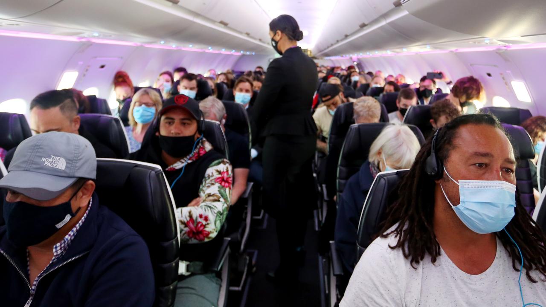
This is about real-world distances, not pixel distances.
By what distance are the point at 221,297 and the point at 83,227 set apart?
3.50 feet

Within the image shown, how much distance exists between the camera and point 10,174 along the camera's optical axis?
133 centimetres

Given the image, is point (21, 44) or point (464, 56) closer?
point (21, 44)

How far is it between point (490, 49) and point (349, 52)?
7.56 meters

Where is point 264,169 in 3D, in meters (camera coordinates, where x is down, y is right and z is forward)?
(0.14, -0.08, 3.15)

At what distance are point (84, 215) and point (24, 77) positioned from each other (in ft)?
16.8

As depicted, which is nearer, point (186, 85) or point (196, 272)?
point (196, 272)

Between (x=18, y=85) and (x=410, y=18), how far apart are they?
18.5 ft

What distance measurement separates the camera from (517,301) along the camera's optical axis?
125 centimetres

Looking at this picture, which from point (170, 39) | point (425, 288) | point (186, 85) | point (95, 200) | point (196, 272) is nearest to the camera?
point (425, 288)

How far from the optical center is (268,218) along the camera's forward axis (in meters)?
4.82

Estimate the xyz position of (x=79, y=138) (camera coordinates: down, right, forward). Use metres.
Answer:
(-0.06, -0.84, 1.48)

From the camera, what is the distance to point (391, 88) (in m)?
7.25

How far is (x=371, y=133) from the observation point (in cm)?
281

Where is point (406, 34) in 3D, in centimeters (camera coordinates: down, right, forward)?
(-177, 198, 509)

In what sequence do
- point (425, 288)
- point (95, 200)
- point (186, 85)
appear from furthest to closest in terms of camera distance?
point (186, 85), point (95, 200), point (425, 288)

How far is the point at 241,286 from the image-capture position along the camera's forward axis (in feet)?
10.4

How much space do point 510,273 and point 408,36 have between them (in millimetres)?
4633

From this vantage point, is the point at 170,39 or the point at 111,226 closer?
the point at 111,226

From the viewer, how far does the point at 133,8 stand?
3793mm

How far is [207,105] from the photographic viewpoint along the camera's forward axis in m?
3.42

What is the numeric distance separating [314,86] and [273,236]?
211cm

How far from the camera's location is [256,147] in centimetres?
445
